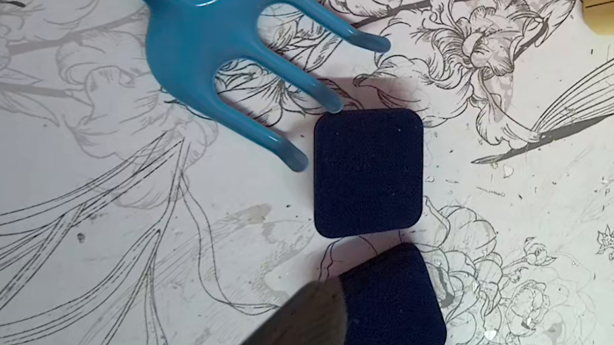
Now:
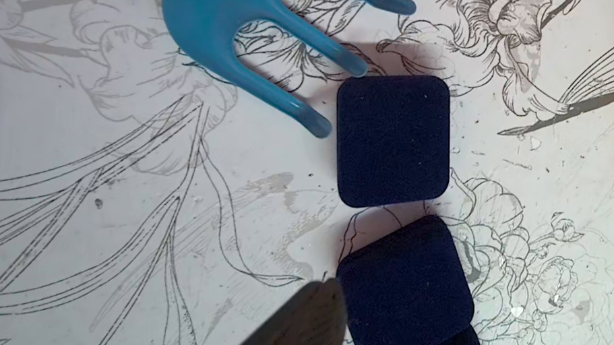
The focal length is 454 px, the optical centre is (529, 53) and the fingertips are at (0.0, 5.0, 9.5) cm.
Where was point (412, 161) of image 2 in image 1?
[387, 190]
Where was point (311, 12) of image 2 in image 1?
[289, 49]
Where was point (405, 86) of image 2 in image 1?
[381, 119]
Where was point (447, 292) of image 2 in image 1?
[421, 316]
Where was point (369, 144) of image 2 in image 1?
[345, 175]
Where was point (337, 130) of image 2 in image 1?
[314, 162]
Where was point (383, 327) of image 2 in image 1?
out of view
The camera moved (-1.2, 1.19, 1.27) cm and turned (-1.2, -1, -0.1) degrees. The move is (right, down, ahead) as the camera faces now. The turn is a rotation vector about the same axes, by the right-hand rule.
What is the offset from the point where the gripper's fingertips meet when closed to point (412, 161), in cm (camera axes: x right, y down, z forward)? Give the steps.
In image 1: (387, 190)
Lens distortion: small, but non-square pixels can throw off triangulation
Depth by eye: about 22.4 cm
Right of the camera: about -5.8 cm
Down from the camera: about 5.0 cm
Offset = (right, down, depth) - fingertips = (-5.8, 5.0, 22.4) - (0.0, 5.0, 9.5) = (-5.8, 0.0, 12.9) cm
Would closing now pinch that exact spot? no
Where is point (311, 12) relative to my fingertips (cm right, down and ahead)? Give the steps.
In image 1: (289, 49)
Lens distortion: small, but non-square pixels can throw off triangulation
Depth by eye: about 22.9 cm
Right of the camera: about -11.0 cm
Down from the camera: about -1.9 cm
Offset = (right, down, depth) - fingertips = (-11.0, -1.9, 22.9) - (0.0, 5.0, 9.5) = (-11.0, -6.9, 13.4) cm
Would closing now pinch that exact spot? no
